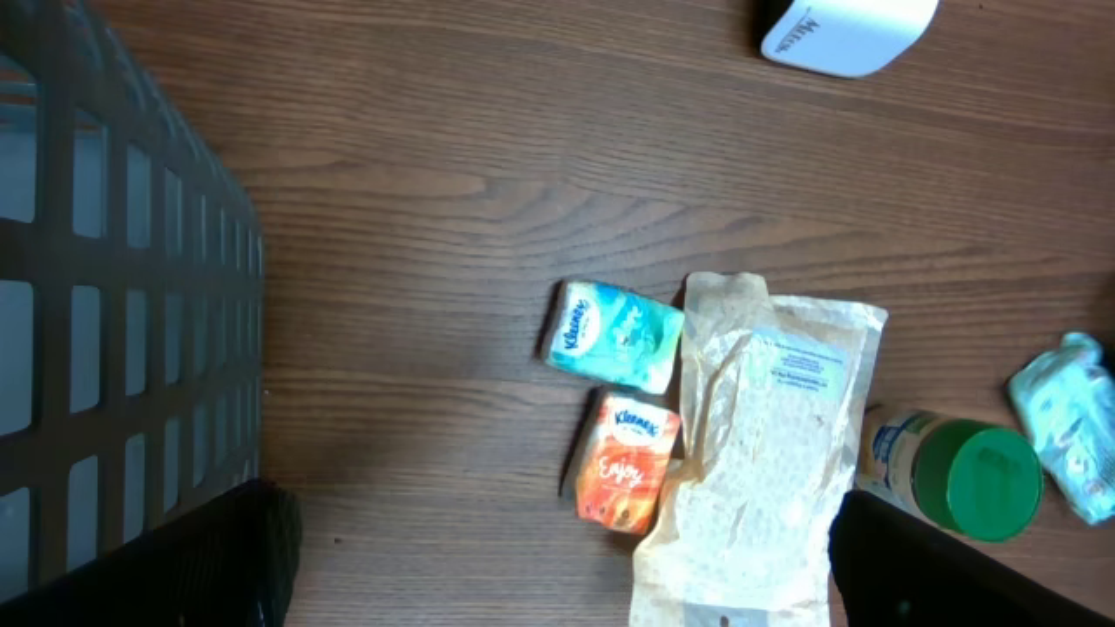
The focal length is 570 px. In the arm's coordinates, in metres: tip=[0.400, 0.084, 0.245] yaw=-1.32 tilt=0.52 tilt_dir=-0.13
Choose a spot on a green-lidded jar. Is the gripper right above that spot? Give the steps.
Green-lidded jar: at (950, 467)
Where the gripper would land: (471, 378)
Gap right in the image ≈ 0.259 m
Gap up in the image ≈ -0.044 m
Image right, in the arm's axes = (cos(yaw), sin(yaw)) = (cos(-1.32), sin(-1.32)) = (0.248, -0.969)
Image up, in the arm's axes = (-sin(yaw), cos(yaw)) = (0.969, 0.248)
Move = gap right · image right + gap up · image up = 0.259 · (0.248, -0.969) + (-0.044) · (0.969, 0.248) = (0.022, -0.262) m
New position = tip + move = (0.400, 0.084) + (0.022, -0.262) = (0.422, -0.178) m
Length of the move = √(0.022² + (-0.262)²) = 0.263 m
Lined up (within 0.02 m)? 0.263 ≥ 0.02, so no
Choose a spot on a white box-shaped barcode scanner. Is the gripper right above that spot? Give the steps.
White box-shaped barcode scanner: at (838, 37)
Where the gripper would land: (471, 378)
Gap right in the image ≈ 0.219 m
Gap up in the image ≈ 0.213 m
Image right, in the arm's axes = (cos(yaw), sin(yaw)) = (cos(-1.32), sin(-1.32)) = (0.248, -0.969)
Image up, in the arm's axes = (-sin(yaw), cos(yaw)) = (0.969, 0.248)
Move = gap right · image right + gap up · image up = 0.219 · (0.248, -0.969) + 0.213 · (0.969, 0.248) = (0.261, -0.159) m
New position = tip + move = (0.400, 0.084) + (0.261, -0.159) = (0.661, -0.075) m
Length of the move = √(0.261² + (-0.159)²) = 0.306 m
Lined up (within 0.02 m)? 0.306 ≥ 0.02, so no
